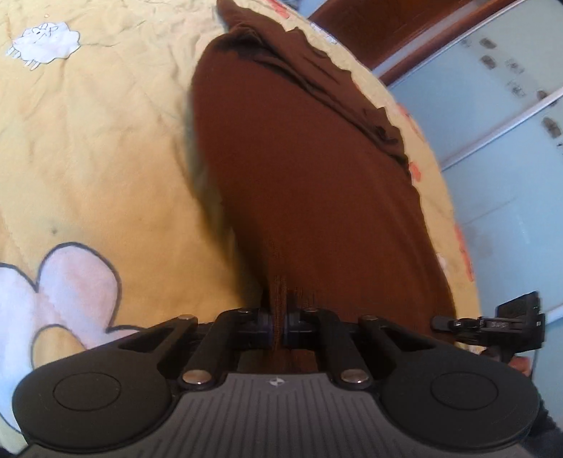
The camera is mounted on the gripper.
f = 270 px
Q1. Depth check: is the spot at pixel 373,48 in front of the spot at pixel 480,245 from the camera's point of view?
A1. no

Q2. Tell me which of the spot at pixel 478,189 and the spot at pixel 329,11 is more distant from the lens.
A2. the spot at pixel 329,11

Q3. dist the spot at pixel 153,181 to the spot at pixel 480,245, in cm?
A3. 108.1cm

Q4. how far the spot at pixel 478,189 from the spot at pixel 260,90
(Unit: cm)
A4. 105.1cm

